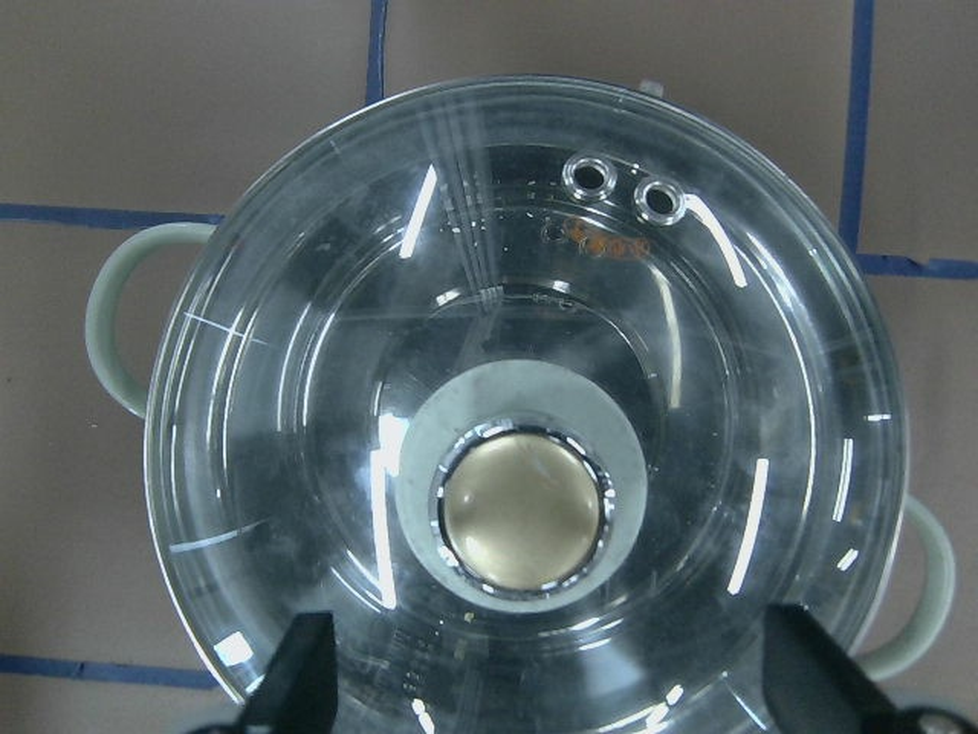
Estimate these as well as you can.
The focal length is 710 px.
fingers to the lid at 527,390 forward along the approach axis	3 cm
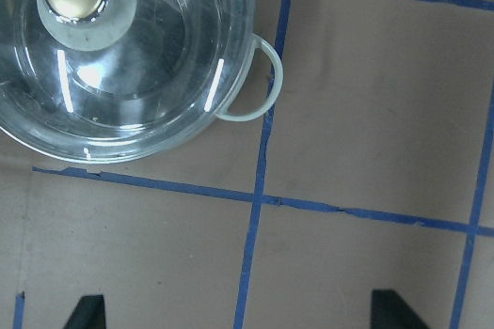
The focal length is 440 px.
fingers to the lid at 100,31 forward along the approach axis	15 cm
